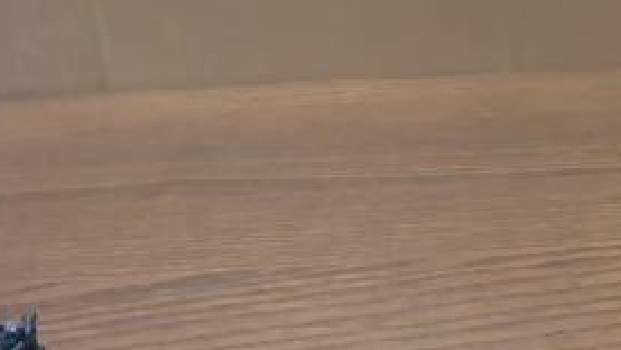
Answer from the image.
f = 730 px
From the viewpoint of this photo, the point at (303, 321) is 375 millimeters away.
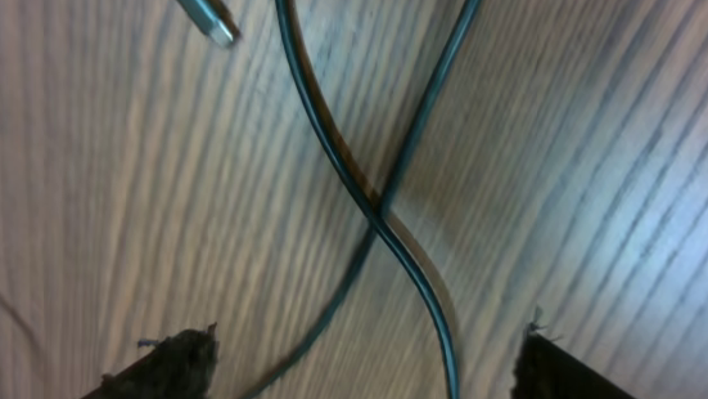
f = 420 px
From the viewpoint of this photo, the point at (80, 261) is 199 millimeters away.
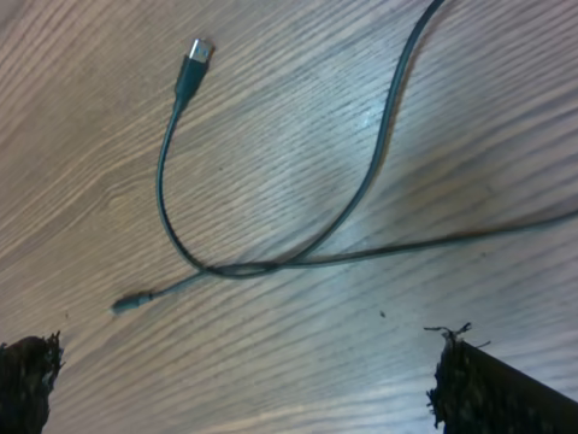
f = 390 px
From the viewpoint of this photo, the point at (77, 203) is 309 millimeters away.
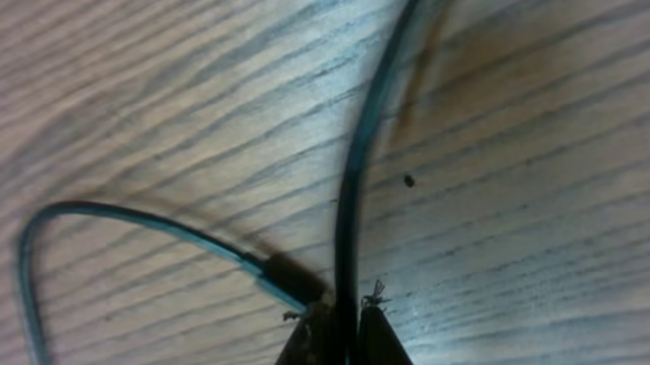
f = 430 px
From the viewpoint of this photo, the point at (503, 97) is 116 millimeters away.
